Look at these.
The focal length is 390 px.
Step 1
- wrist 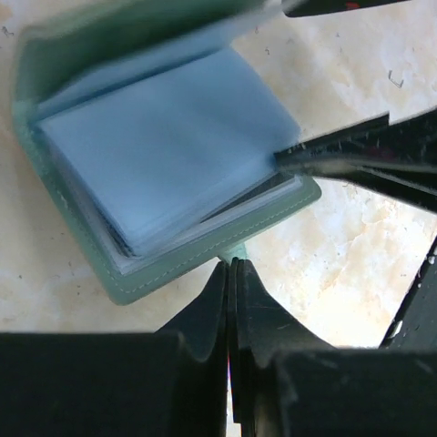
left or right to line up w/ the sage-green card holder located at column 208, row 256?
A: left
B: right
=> A
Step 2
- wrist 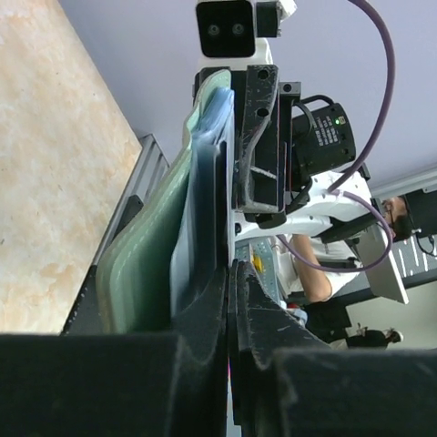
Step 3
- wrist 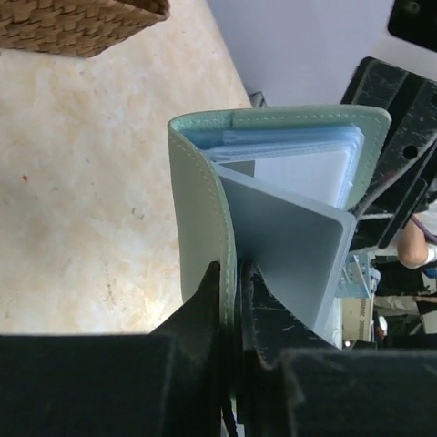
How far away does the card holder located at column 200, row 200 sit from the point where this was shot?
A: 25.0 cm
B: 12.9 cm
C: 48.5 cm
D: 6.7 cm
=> B
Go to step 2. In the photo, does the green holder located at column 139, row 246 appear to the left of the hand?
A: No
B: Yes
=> B
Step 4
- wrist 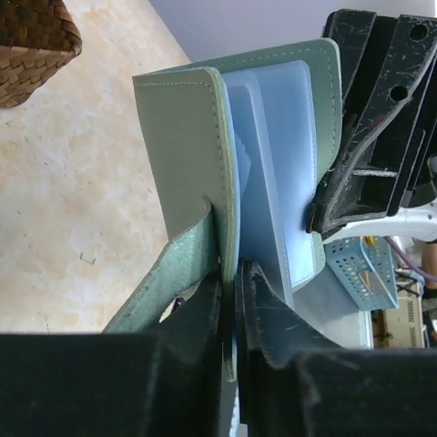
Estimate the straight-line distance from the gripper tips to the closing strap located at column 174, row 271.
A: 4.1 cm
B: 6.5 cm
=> A
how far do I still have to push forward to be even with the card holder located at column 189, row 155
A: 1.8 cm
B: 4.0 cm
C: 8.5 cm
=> A
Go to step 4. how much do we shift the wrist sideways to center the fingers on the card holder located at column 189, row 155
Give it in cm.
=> 1.5 cm to the left
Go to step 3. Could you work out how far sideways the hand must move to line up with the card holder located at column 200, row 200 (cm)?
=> 1.2 cm to the left
